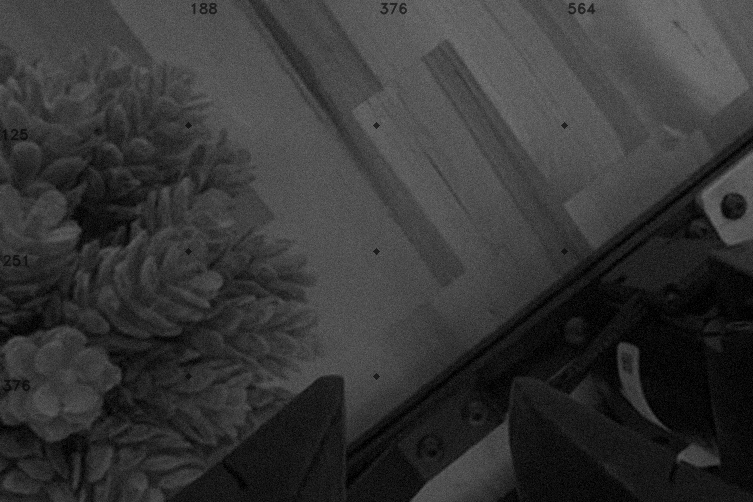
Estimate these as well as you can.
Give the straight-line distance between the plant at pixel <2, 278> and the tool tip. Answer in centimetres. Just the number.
7.8
